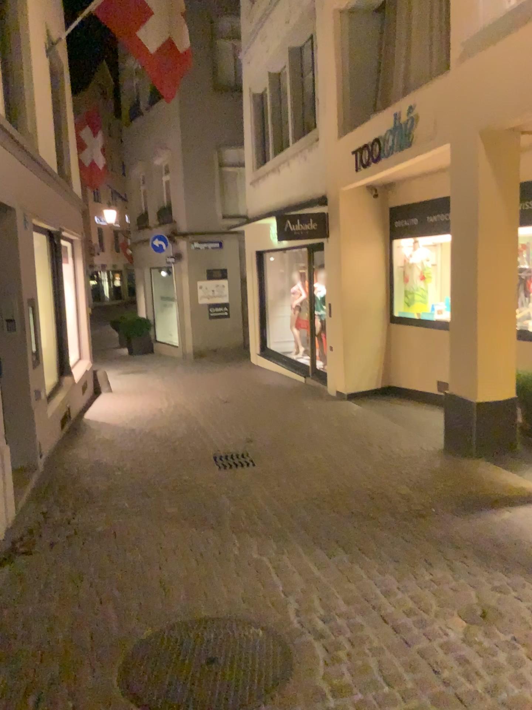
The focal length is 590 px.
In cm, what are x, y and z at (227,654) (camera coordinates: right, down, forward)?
(-16, 131, 251)

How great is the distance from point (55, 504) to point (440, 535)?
9.03ft

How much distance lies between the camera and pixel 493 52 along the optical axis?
14.4ft

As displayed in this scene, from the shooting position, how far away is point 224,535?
380cm

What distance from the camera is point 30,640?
2.64m

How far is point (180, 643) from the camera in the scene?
8.52ft

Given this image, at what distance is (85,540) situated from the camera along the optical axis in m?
3.74

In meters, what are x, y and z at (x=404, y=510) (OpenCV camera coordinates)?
(0.97, 1.13, 4.08)

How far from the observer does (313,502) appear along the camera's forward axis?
14.3 feet

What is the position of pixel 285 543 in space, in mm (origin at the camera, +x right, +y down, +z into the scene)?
(127, 1213, 3646)

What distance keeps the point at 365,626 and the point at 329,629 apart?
16 cm

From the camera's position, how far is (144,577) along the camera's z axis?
3.23m

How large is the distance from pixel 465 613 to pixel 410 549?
74 centimetres

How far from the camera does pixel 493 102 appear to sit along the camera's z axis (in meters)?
4.49

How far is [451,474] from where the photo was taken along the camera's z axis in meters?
4.73
